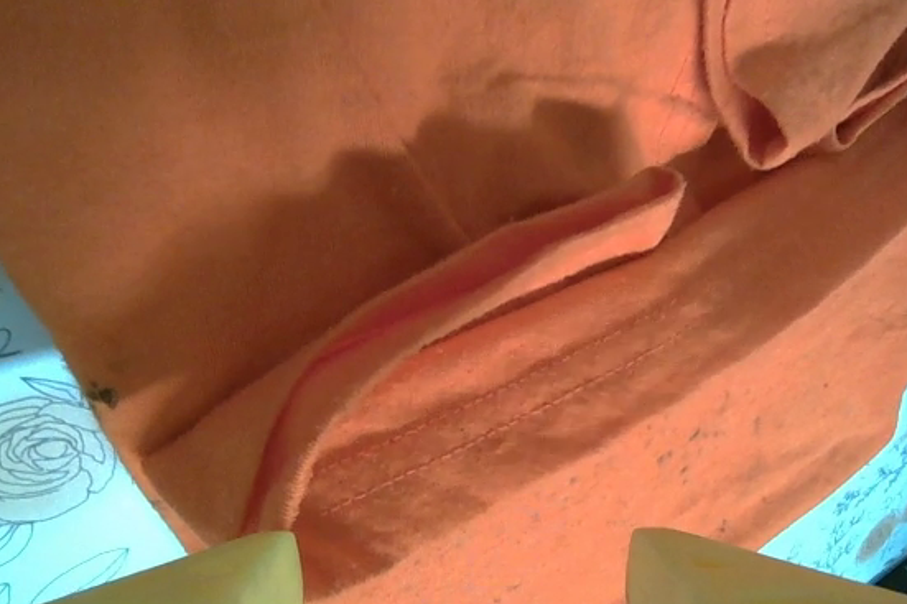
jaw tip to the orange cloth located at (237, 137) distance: 8 centimetres
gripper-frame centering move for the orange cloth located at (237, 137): left 4 centimetres, up 5 centimetres
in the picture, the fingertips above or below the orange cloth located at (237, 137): below
